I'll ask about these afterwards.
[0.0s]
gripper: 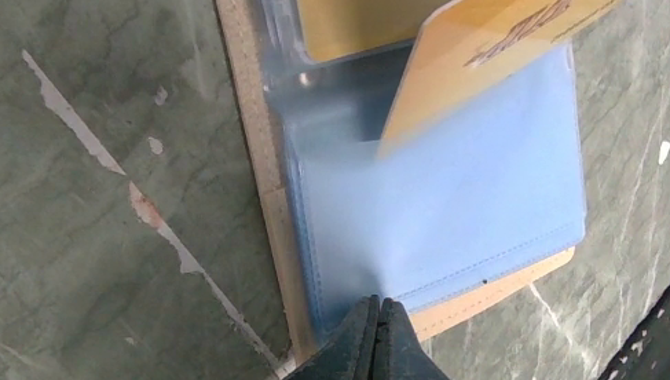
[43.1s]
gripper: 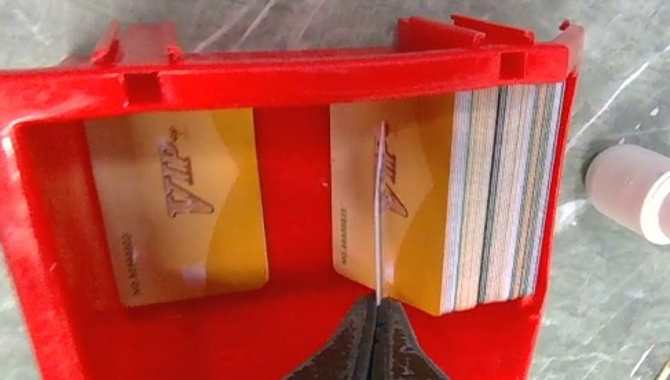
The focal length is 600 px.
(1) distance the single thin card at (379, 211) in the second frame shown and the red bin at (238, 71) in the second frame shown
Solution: around 0.093 m
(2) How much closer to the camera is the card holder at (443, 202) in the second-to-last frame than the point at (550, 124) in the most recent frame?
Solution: 0.033 m
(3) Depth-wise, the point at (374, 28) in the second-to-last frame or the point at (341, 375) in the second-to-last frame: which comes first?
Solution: the point at (341, 375) in the second-to-last frame
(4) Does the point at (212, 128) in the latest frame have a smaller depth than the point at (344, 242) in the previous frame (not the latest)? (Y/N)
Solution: N
